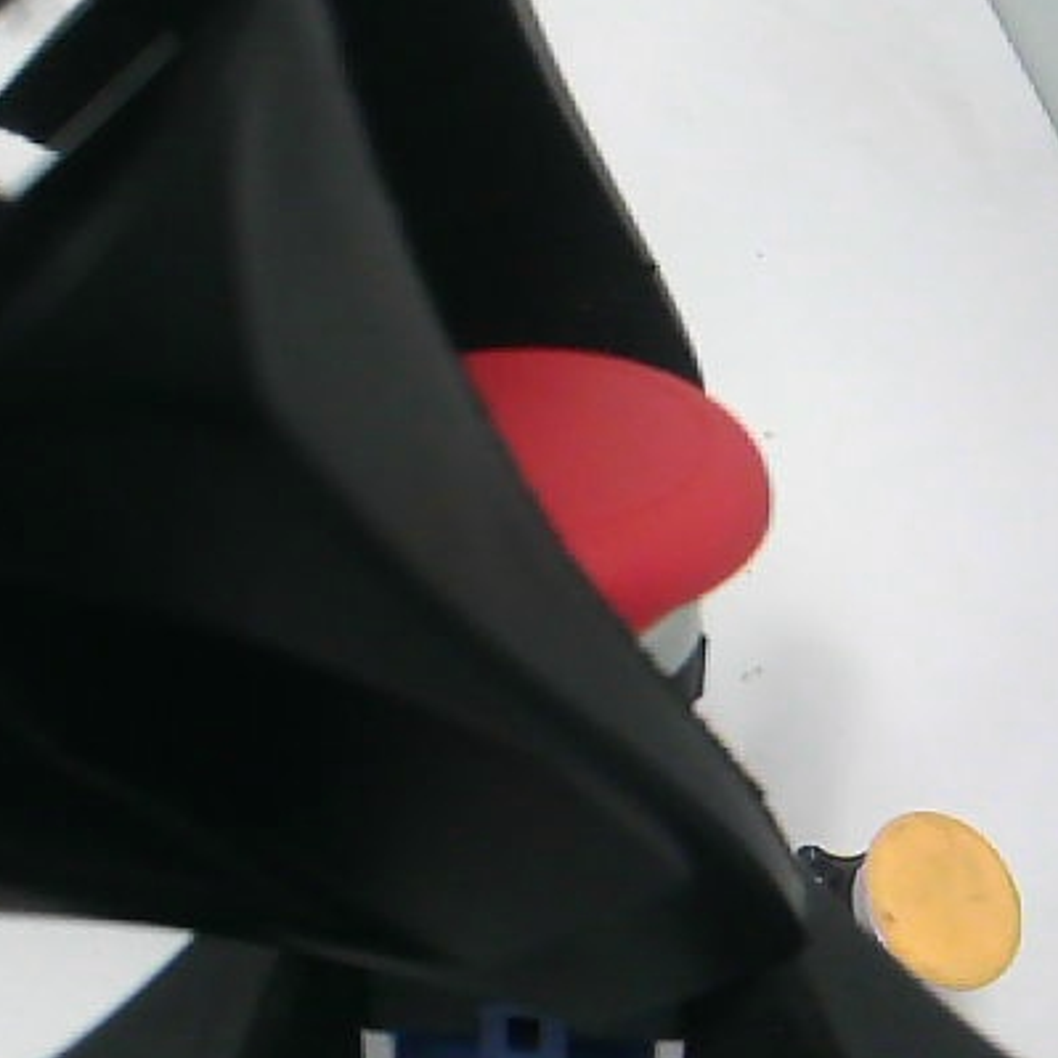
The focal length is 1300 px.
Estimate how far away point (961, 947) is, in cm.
29.4
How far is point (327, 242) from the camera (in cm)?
5.3
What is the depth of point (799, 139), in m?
0.516
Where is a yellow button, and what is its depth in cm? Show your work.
Position in the image: (937, 892)
Opposite edges: (877, 835), (1007, 964)
Size in pixels = sqrt((1007 - 877)^2 + (964 - 835)^2) = 183 px
Physical size ≈ 4.0 cm
Depth = focal length * physical size / size in pixels = 1300 * 4.0 / 183 = 28.4 cm
